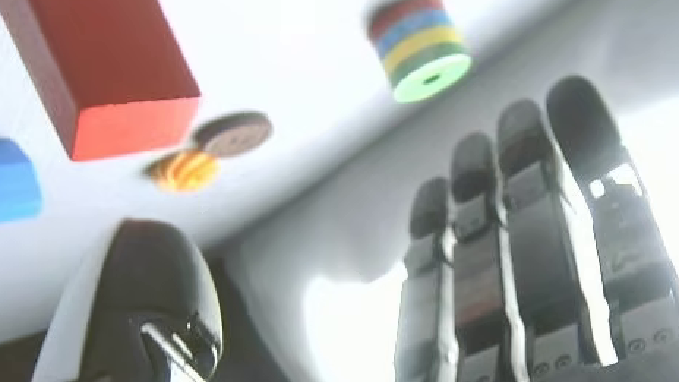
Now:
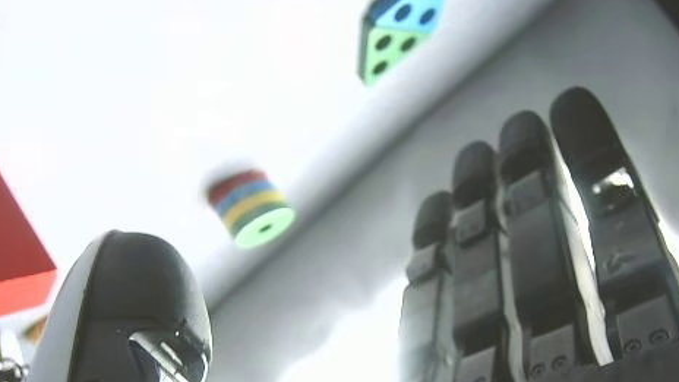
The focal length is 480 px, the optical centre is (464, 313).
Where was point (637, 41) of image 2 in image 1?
out of view
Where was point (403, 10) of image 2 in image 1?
out of view
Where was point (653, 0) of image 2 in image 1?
out of view
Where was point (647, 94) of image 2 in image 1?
out of view
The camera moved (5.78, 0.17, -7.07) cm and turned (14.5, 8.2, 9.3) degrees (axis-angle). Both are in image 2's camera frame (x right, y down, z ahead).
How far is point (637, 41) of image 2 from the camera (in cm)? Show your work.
In image 1: out of view, so can't triangulate
Estimated depth ≈ 28.3 cm
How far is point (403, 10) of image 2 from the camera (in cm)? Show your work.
In image 1: out of view, so can't triangulate
Estimated depth ≈ 18.0 cm
